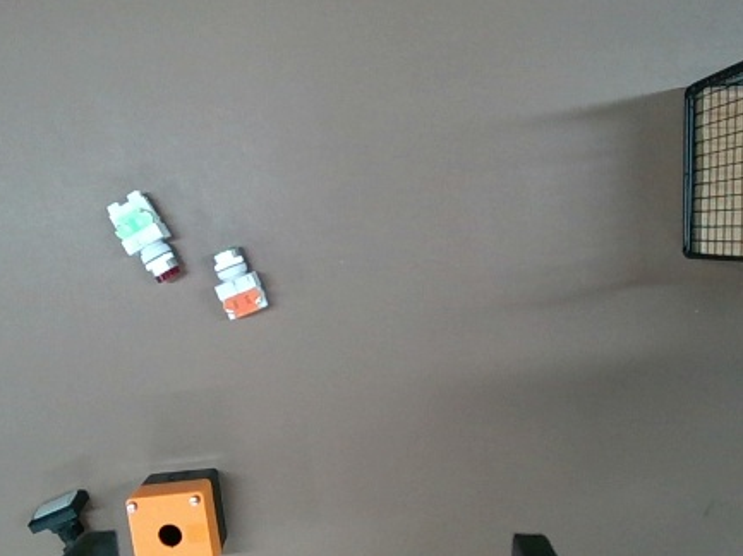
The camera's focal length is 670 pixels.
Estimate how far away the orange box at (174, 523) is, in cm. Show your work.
True size ~ 8.5 cm
Edges: (130, 528), (224, 518)
Apparent size = sqrt((224 - 130)**2 + (528 - 518)**2) = 95 px
Distance = focal length * true size / apparent size = 670 * 8.5 / 95 = 59.9 cm
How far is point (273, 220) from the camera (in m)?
0.626
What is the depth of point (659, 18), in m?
0.600
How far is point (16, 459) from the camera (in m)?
0.658
